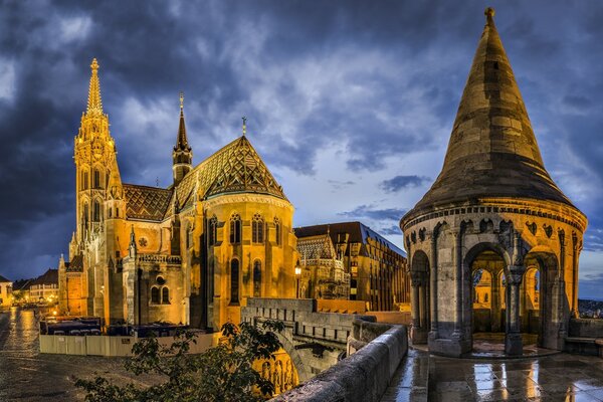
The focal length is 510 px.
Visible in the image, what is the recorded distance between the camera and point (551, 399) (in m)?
7.90

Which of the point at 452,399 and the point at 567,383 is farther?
the point at 567,383

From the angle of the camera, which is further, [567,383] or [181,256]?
[181,256]

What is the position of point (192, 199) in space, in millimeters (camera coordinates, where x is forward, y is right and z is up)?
(49688, -10532, 146)

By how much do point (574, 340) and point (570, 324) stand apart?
1.06m

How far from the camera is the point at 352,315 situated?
63.6 feet

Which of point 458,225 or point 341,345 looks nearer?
point 458,225

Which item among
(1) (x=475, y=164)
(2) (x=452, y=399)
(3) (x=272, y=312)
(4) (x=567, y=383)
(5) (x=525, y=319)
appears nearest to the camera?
(2) (x=452, y=399)

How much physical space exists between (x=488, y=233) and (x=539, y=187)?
6.51 ft

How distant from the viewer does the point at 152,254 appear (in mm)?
49938

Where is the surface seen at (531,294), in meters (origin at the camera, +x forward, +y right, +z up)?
(19.70, 8.80, -3.60)

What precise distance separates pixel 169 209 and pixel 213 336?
2022cm

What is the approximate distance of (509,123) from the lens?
15508mm

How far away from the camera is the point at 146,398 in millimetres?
10859

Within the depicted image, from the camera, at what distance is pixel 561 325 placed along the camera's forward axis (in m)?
13.6

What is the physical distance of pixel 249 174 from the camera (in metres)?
46.0

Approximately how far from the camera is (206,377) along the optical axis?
10781 millimetres

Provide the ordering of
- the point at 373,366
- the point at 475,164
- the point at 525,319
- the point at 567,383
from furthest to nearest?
the point at 525,319 > the point at 475,164 > the point at 567,383 > the point at 373,366

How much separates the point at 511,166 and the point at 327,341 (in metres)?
11.3

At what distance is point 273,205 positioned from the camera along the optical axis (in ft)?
148

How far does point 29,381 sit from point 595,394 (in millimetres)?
30649

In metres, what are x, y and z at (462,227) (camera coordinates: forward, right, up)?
(13.55, 4.25, -0.70)

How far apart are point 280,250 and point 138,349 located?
3231 centimetres
